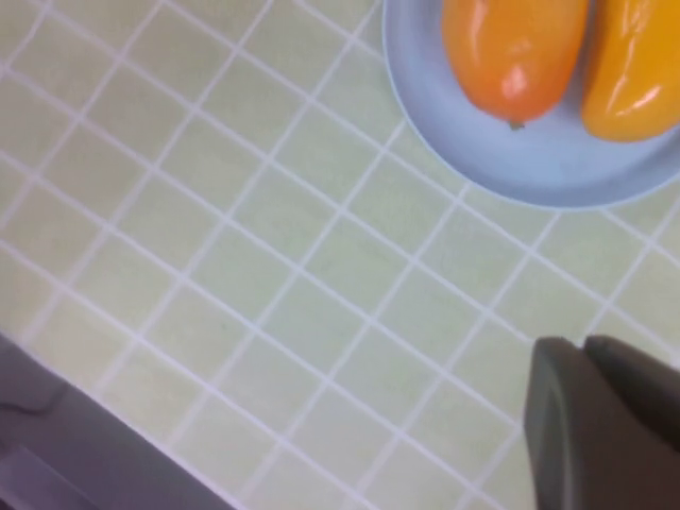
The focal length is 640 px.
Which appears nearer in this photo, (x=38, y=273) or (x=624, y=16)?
(x=624, y=16)

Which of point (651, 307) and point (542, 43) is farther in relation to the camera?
point (651, 307)

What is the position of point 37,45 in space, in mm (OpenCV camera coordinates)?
(-171, -127, 370)

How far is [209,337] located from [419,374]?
11.9 centimetres

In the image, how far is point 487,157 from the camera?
0.365 metres

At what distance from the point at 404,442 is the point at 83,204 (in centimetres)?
22.4

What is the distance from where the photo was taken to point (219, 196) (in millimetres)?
366

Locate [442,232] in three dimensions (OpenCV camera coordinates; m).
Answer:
(0.059, -0.021, 0.366)

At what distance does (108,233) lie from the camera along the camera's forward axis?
1.199ft

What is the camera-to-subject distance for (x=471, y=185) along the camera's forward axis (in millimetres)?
367

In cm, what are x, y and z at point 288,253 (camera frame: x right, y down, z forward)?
(-2.8, -0.9, 36.4)

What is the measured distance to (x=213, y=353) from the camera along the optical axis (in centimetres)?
36.2

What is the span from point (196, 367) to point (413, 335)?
0.405 ft

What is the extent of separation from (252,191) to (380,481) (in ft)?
0.583

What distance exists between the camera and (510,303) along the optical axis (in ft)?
1.193

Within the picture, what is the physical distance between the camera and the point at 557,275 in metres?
0.365

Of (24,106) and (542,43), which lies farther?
(24,106)

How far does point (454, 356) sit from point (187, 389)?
15.0 centimetres

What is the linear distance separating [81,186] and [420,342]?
0.690 feet

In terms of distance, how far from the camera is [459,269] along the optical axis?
1.196 ft

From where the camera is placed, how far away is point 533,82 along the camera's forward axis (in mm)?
309
